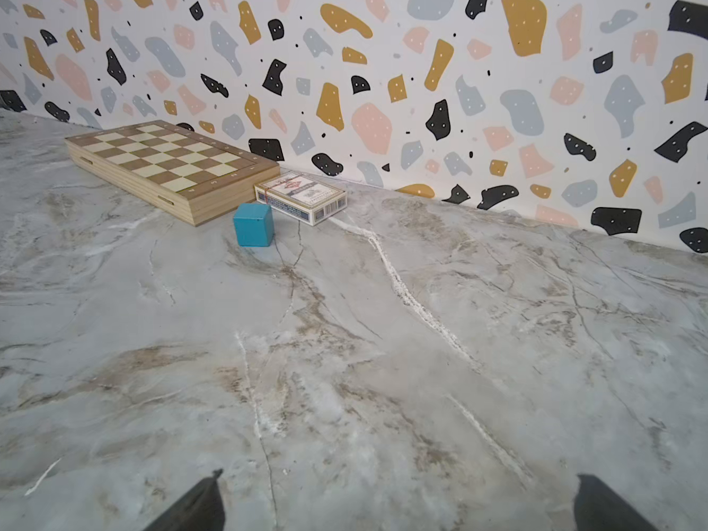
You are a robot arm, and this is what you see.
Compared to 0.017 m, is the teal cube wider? yes
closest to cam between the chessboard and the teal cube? the teal cube
